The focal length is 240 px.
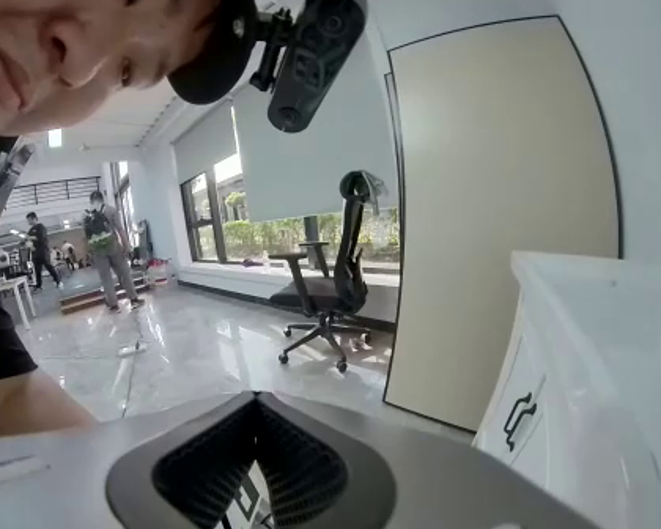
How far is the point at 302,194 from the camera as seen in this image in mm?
2299

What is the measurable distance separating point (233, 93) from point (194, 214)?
2204mm

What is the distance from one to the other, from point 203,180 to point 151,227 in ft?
6.412

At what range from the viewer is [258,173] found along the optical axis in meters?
2.523

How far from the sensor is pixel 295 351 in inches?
69.74

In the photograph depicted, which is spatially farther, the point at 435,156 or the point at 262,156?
the point at 262,156

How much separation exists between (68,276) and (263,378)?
222.14 inches

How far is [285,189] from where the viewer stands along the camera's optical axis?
7.834ft

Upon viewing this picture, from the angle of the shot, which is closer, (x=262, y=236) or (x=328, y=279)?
(x=328, y=279)

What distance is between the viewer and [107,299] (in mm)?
2545

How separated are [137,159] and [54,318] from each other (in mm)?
3560

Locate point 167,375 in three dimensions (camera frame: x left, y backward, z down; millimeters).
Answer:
(1162, -1368, 845)

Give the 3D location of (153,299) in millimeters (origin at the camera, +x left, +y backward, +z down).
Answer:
(2785, -3051, 571)

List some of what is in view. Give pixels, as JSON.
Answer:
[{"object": "distant people", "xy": [101, 246]}]

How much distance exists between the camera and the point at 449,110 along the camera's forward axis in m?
0.970

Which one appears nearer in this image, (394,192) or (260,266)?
(394,192)

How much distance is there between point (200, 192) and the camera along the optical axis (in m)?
3.447

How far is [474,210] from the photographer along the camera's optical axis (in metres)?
0.950
